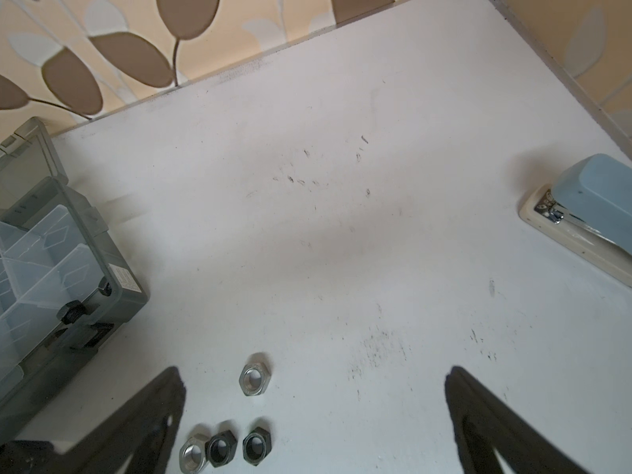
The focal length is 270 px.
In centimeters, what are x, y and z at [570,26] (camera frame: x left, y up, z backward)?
(-32.3, 25.0, -33.7)

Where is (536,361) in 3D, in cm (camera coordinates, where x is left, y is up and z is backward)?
(-17.6, -9.3, -21.6)

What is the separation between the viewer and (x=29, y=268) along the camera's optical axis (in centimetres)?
28.3

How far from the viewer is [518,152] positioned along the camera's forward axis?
0.279 meters

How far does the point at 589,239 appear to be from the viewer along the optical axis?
0.744 feet

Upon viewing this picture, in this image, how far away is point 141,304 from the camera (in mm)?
283

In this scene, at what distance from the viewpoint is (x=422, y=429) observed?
0.213 meters

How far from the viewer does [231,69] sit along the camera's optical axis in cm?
40.9

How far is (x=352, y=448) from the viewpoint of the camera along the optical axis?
0.217m

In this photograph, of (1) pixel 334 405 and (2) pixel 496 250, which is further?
(2) pixel 496 250

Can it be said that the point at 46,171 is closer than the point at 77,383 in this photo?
No

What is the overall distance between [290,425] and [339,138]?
28.5 cm

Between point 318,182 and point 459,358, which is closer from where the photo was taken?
point 459,358

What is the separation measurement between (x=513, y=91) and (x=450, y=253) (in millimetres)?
203

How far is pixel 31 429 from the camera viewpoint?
264mm

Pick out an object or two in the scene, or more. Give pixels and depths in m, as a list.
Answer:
- blue stapler (615, 222): 0.194 m

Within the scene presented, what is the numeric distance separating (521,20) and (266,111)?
40.5cm

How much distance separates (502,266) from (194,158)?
0.373 meters
